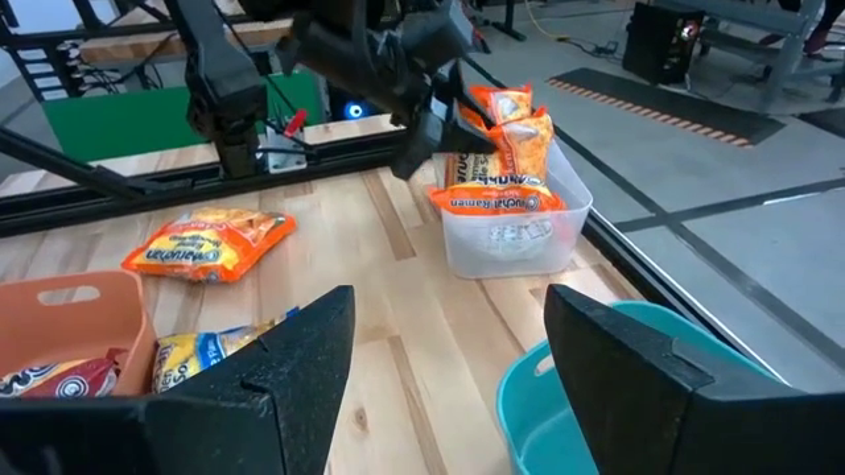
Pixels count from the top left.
1. Is the teal tub at (538, 422) higher or lower than the gripper's aim point in the wrist camera, and by what distance, in inches? Round it. Return JSON. Use signs: + is up.
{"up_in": -7}
2. In the approach direction, what's the distance between the fingertips and the orange packet at (506, 195), in inches? Round it. Return JSON.
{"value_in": 11}
3. How far does the teal tub at (538, 422) sit to either side of the jaws, in inches? Round it. Return JSON. Positive means right.
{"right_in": 3}
4. Lateral offset direction of the orange packet at (506, 195) relative to the TCP: left or right? Return JSON.
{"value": "right"}
